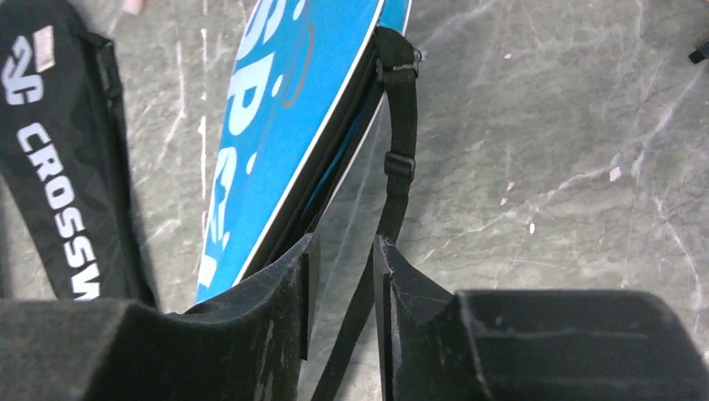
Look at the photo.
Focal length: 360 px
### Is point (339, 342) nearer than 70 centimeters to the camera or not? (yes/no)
Yes.

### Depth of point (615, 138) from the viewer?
The picture puts point (615, 138) at a depth of 28.9 centimeters.

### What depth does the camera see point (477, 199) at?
The camera is separated from point (477, 199) by 31.8 centimeters.

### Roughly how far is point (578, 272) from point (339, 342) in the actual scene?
The real-world distance between point (578, 272) and point (339, 342) is approximately 21.5 centimeters.

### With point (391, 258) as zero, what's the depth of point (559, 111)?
The distance from the camera to point (559, 111) exceeds that to point (391, 258) by 19.3 centimeters.

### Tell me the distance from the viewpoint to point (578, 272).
In this image, the depth of point (578, 272) is roughly 28.7 centimeters.

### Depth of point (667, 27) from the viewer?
In camera coordinates, point (667, 27) has a depth of 28.5 centimeters.

